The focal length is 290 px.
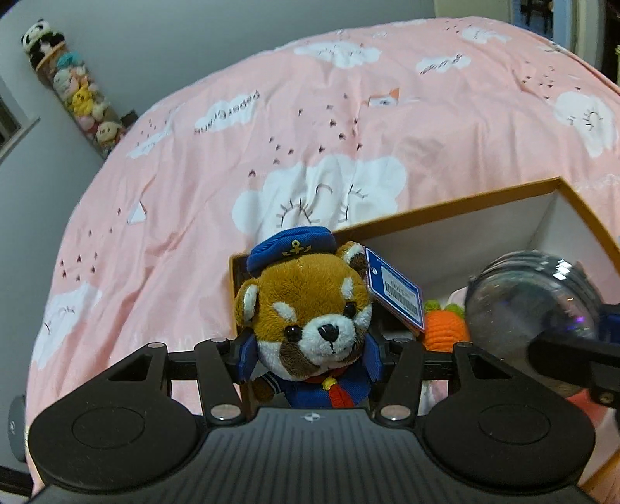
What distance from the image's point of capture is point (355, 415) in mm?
58

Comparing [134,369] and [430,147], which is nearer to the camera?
[134,369]

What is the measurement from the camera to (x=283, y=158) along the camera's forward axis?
0.401 m

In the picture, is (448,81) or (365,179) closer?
(365,179)

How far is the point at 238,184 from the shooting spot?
0.366m

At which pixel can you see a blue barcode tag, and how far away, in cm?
(395, 291), 16.4 cm

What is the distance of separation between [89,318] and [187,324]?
0.609 feet

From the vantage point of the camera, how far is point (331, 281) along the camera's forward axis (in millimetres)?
129

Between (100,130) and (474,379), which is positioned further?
(100,130)

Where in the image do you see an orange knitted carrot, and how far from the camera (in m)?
(442, 330), 0.174 m

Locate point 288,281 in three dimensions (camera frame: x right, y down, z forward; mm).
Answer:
(-10, 10, 127)

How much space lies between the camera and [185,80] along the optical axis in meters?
1.508

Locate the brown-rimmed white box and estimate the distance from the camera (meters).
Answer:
(446,209), 0.186 meters

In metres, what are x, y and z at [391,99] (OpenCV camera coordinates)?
(0.142, -0.281, 0.443)

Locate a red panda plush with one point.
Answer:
(310, 306)

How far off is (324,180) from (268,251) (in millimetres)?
256

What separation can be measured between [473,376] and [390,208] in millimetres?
273

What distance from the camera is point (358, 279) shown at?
136mm

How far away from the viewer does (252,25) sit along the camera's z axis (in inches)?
51.95

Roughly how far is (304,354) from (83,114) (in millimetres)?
2102

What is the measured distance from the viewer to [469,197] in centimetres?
18.2
